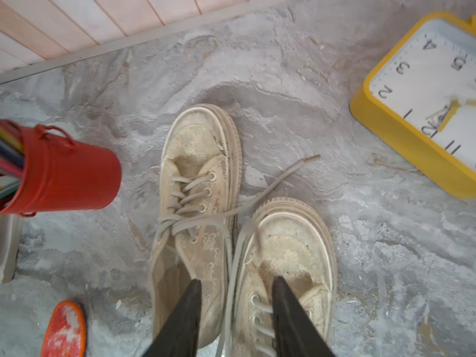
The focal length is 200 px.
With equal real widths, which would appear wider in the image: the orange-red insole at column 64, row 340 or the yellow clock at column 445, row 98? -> the yellow clock
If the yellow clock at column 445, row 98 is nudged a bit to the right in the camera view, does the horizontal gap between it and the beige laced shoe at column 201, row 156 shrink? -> no
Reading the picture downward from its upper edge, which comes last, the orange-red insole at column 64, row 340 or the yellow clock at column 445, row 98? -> the orange-red insole
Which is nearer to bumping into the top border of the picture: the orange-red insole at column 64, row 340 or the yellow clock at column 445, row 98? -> the yellow clock
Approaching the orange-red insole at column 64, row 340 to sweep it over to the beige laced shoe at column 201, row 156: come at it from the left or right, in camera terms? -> left
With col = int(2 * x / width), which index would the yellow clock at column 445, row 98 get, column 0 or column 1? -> column 1
